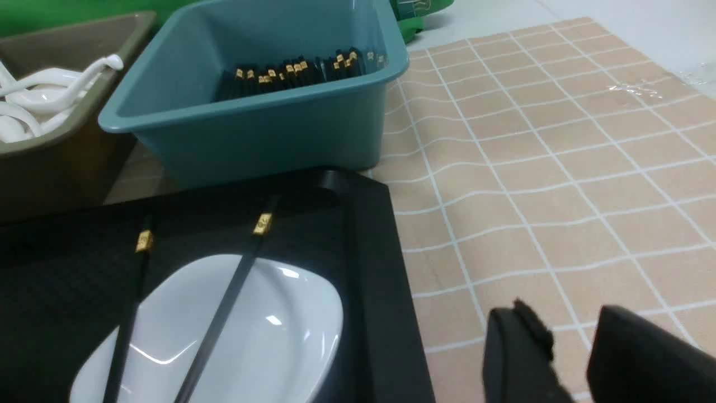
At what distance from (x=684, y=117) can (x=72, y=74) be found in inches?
23.01

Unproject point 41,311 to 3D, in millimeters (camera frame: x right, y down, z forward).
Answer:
(-224, 69, 349)

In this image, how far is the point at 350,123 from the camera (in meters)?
0.387

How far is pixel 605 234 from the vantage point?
1.090 ft

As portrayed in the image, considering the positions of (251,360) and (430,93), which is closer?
(251,360)

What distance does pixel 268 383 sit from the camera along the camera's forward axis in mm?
271

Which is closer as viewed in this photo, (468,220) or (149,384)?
(149,384)

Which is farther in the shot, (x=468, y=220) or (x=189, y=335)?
(x=468, y=220)

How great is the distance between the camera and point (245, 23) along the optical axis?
0.592 meters

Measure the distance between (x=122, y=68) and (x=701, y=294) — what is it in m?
0.477

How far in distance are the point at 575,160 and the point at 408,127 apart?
0.496ft

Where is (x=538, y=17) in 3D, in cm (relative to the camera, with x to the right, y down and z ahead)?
(21.0, -23.9, 62.9)

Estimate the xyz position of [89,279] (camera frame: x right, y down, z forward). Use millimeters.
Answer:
(-201, 49, 368)

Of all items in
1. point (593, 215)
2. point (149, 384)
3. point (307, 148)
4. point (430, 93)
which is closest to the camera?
point (149, 384)

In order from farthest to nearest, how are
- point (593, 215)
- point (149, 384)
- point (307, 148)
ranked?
point (307, 148), point (593, 215), point (149, 384)

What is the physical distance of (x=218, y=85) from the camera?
23.30 inches

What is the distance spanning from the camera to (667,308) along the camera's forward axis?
282mm

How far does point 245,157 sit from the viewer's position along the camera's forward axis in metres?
0.403

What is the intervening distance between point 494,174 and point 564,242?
0.087 m

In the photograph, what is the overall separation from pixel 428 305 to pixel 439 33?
0.433 metres

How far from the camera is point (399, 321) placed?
265mm

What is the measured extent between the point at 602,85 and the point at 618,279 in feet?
0.816

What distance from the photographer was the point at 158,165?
487mm
